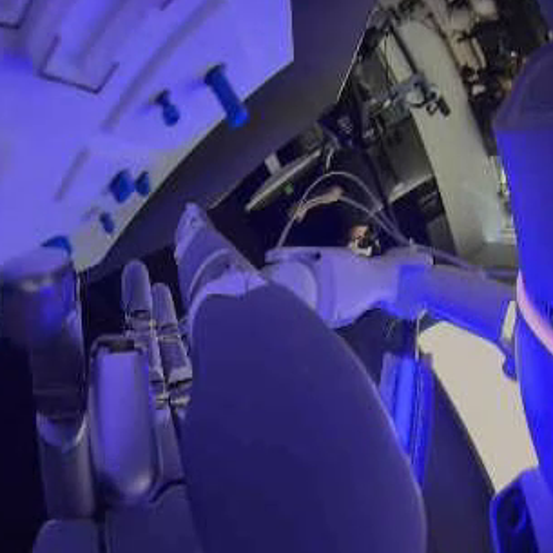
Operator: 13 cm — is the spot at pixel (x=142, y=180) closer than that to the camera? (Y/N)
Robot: N
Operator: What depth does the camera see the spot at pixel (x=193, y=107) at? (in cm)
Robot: 21 cm
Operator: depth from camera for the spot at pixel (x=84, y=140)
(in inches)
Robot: 5 in
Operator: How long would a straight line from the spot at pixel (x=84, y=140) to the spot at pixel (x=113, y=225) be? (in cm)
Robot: 11 cm
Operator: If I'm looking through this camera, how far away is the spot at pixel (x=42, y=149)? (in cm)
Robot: 10 cm
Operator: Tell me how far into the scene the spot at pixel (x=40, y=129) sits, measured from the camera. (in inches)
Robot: 4 in
